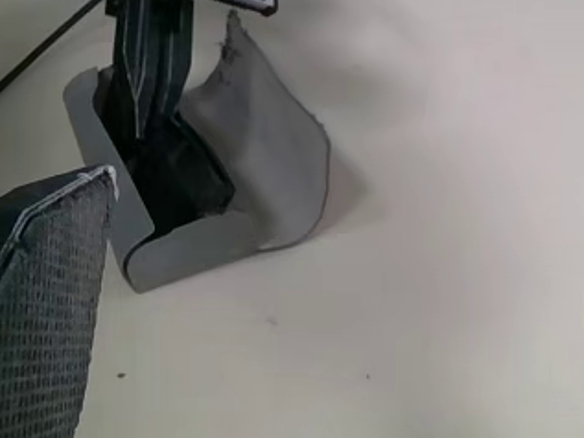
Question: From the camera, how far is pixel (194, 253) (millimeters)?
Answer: 306

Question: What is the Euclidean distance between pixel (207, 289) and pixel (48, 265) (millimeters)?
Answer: 224

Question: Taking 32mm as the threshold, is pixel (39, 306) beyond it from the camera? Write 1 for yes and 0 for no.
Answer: 1

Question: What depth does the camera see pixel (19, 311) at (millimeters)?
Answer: 71

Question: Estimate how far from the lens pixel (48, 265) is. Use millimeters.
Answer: 78

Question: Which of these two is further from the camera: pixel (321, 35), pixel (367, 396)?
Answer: pixel (321, 35)

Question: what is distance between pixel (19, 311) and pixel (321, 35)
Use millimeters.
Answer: 432

